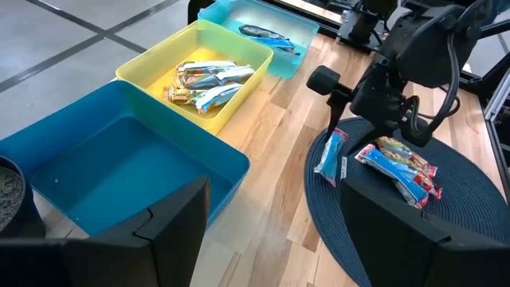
Query: Which side edge of the frame is the teal bin at (107, 155) closest to: right or left?
1: right
2: left
Result: 2
Query: If a tool sits on the left side of the half-hidden Chewy bar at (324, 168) in the camera's view and pushes it sideways, will the half-hidden Chewy bar move away from the gripper?
1: no
2: yes
Result: 2
